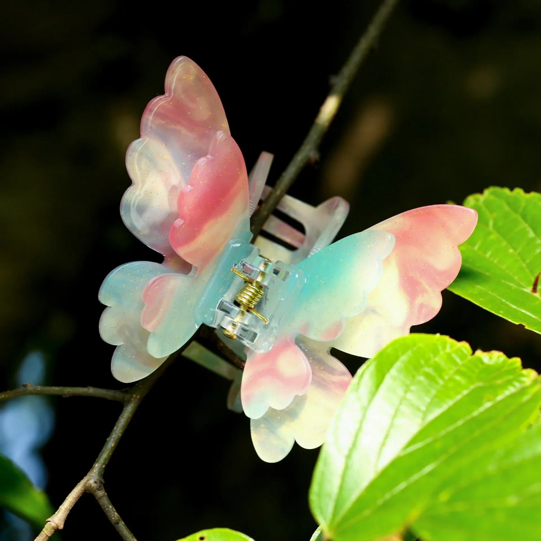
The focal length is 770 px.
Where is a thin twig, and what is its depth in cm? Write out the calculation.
Position in the image: (204, 333)
Opposite edges: (41, 538), (398, 0)
Apparent size = √((398 − 41)² + (538 − 0)²) = 646 px
Physical size ≈ 15.7 cm
Distance from the camera = focal length × physical size ÷ apparent size = 770 × 15.7 ÷ 646 = 18.7 cm
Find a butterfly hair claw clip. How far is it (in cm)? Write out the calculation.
Position in the image: (262, 273)
Opposite edges: (126, 165), (386, 343)
Apparent size = √((386 − 126)² + (343 − 165)²) = 315 px
Physical size ≈ 6.8 cm
Distance from the camera = focal length × physical size ÷ apparent size = 770 × 6.8 ÷ 315 = 16.6 cm
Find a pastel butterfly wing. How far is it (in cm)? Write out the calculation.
Position in the image: (169, 150)
Opposite edges: (140, 238), (197, 66)
Apparent size = √((197 − 140)² + (238 − 66)²) = 181 px
Physical size ≈ 3.8 cm
Distance from the camera = focal length × physical size ÷ apparent size = 770 × 3.8 ÷ 181 = 16.2 cm
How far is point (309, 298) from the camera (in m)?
0.17
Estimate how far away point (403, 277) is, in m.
0.17
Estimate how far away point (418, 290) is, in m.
0.17
